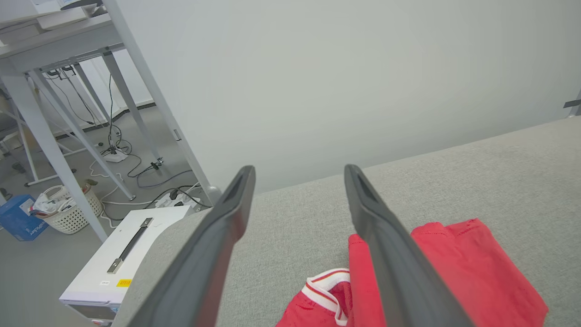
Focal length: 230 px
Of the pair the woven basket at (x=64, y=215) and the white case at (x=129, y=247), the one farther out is the woven basket.
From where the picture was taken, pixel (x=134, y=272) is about 60.5 cm away.
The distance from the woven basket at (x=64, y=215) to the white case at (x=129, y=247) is 65.3 cm.
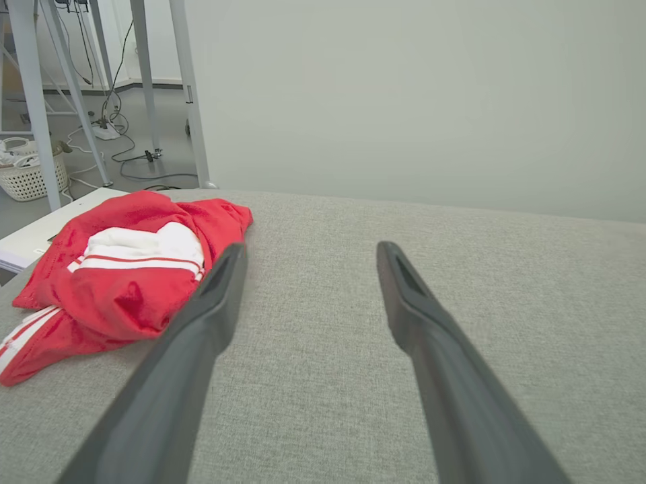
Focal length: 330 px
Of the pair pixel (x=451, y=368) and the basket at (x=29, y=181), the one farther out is the basket at (x=29, y=181).
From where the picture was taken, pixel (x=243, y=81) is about 60.1 cm away.
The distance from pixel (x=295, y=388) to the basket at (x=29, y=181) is 137.6 cm.
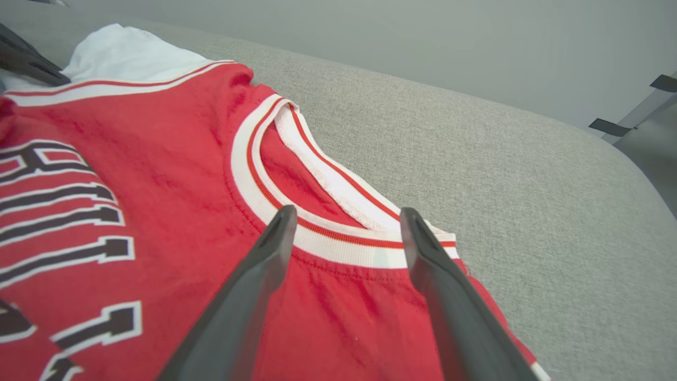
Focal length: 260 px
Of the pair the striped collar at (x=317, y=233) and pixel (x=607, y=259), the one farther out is pixel (x=607, y=259).
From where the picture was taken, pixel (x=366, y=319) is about 11.4 cm away.
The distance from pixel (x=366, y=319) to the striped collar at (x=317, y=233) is 4.6 cm.
